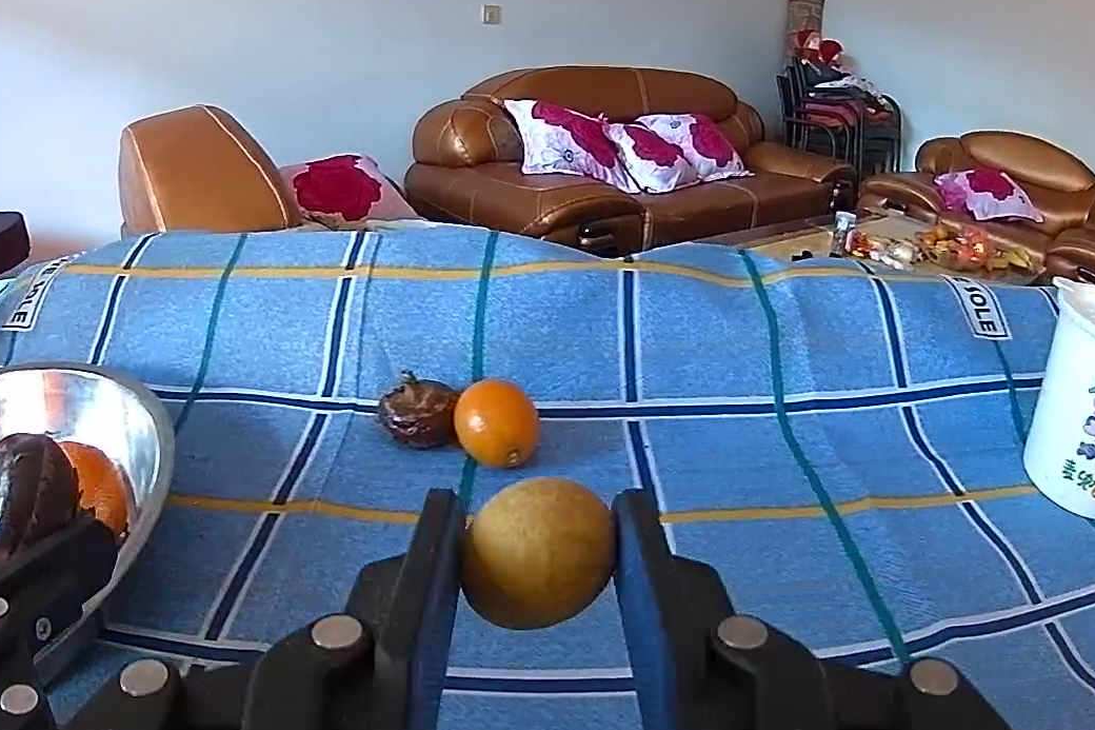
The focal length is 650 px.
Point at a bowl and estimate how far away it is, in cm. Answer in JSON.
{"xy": [100, 408], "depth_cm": 26.7}
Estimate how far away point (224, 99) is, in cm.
211.6
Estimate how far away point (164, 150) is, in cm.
117.4
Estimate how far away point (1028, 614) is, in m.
0.184
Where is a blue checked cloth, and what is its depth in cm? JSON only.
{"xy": [825, 432], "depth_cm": 30.9}
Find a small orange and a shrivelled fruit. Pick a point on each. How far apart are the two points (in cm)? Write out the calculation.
Small orange: at (498, 427), depth: about 27.6 cm
Shrivelled fruit: at (416, 413), depth: about 29.0 cm
Offset in the image plane: about 3.8 cm
Depth offset = 29.0 - 27.6 = 1.4 cm
Total distance = sqrt(offset in the image plane^2 + depth offset^2) = sqrt(3.8^2 + 1.4^2) = 4.0 cm
